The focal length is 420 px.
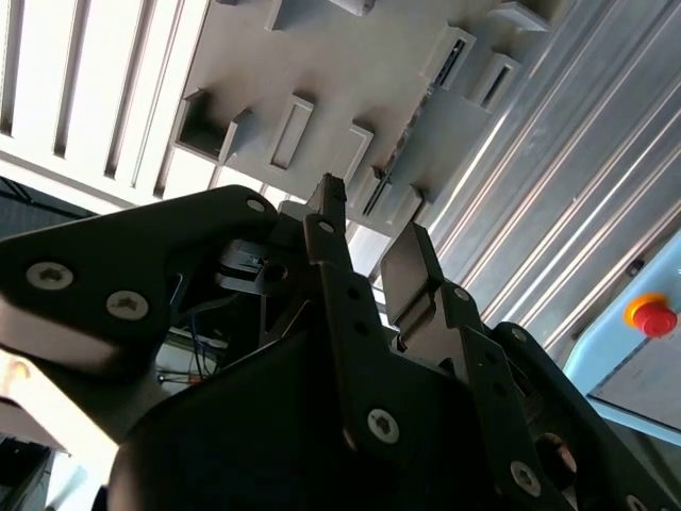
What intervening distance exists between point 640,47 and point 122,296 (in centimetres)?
37.0

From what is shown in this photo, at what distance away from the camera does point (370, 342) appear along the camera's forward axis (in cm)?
8.3

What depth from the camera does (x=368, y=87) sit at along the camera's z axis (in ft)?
0.987

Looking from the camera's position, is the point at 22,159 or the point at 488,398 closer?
the point at 488,398

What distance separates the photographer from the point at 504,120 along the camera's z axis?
0.319m

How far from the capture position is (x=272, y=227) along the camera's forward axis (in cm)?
11.3

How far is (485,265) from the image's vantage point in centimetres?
38.3

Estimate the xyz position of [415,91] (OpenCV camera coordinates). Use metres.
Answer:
(0.055, -0.116, 0.302)

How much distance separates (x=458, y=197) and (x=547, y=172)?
0.241 feet

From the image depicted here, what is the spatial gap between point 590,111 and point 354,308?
1.042 ft

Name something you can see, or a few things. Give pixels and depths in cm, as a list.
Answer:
- red button (651, 315): 35.0 cm
- ram (410, 144): 32.1 cm

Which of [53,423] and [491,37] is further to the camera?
[491,37]

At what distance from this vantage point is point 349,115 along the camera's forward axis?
310 mm

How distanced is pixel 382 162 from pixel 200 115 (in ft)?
0.460

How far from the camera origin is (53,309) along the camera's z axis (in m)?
0.063

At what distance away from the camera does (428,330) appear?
11.8 centimetres

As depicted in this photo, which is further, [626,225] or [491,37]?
[626,225]

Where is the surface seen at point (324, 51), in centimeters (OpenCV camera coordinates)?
(-1.0, -13.8, 28.9)
